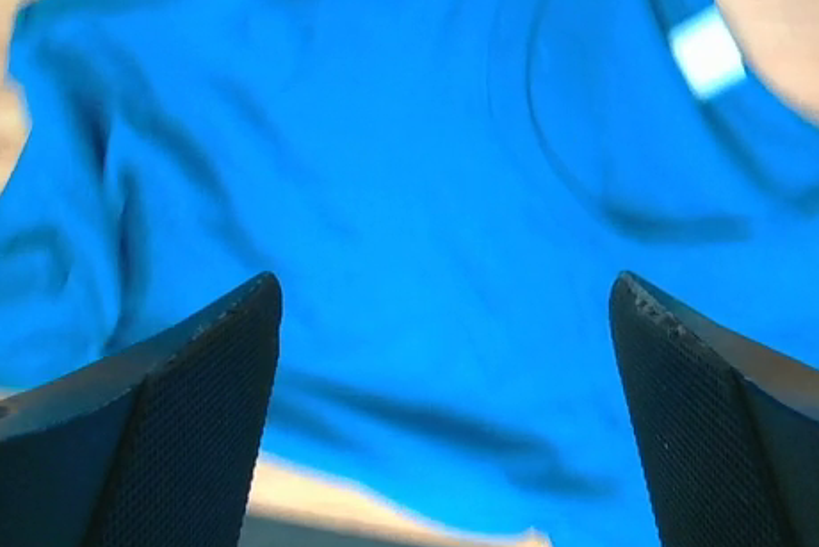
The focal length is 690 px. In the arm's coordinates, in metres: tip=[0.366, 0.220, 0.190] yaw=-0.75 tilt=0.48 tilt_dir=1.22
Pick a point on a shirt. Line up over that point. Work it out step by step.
Shirt: pixel (426, 129)
Spot straight below the gripper: (527, 87)
Error right in the picture ~ -0.047 m
Error up in the picture ~ -0.023 m
Picture right, in the arm's axes = (cos(yaw), sin(yaw)) = (cos(-0.75), sin(-0.75)) = (0.732, -0.682)
Picture up, in the arm's axes = (-sin(yaw), cos(yaw)) = (0.682, 0.732)
Move = error right * picture right + error up * picture up = -0.047 * (0.732, -0.682) + (-0.023) * (0.682, 0.732) = (-0.050, 0.015) m
Goal = tip + move = (0.366, 0.220) + (-0.050, 0.015) = (0.316, 0.235) m
Length of the move = sqrt((-0.050)**2 + 0.015**2) = 0.052 m
Lined up before the move (within 0.02 m)? 0.052 >= 0.02, so no
